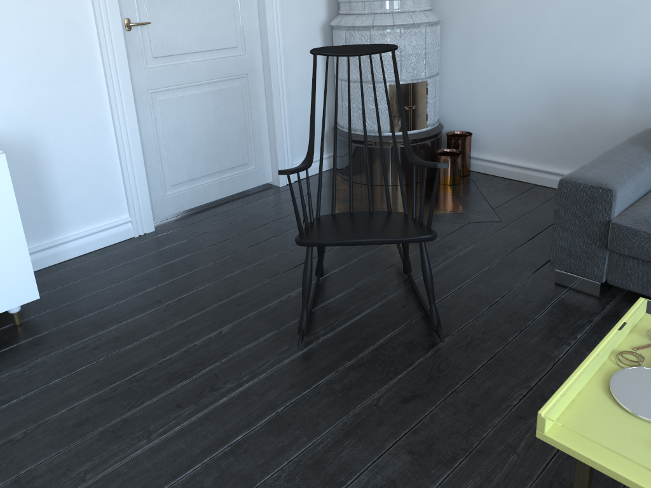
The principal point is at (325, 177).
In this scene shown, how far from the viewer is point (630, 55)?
3.00 meters

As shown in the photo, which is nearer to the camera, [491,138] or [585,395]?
[491,138]

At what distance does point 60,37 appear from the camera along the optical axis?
8.70 ft

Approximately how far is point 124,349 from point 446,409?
3.91 ft

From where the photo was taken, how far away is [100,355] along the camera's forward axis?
208 cm

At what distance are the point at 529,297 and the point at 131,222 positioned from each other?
2.06 meters

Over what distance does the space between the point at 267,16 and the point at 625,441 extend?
9.58 metres

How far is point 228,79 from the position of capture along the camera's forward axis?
3.42 meters

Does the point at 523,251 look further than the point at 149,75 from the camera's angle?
No

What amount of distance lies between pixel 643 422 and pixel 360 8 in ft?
30.9

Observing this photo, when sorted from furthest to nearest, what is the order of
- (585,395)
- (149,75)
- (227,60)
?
1. (585,395)
2. (227,60)
3. (149,75)

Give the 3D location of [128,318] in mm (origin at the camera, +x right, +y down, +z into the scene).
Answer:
(-812, 584, 2311)

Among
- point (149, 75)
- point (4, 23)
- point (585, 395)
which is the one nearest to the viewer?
point (4, 23)

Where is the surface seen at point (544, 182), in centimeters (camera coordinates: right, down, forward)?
(138, 3, 352)

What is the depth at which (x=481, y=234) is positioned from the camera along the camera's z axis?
291 cm

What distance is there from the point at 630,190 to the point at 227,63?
2.27 meters

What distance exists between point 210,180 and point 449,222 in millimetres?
1467

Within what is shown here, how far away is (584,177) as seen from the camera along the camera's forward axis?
222 cm

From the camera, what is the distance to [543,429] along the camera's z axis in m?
1.15

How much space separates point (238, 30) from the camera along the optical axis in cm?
340

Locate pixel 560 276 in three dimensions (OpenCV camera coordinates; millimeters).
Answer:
(995, 419, 2371)

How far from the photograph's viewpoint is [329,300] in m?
2.36

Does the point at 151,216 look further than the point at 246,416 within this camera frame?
Yes
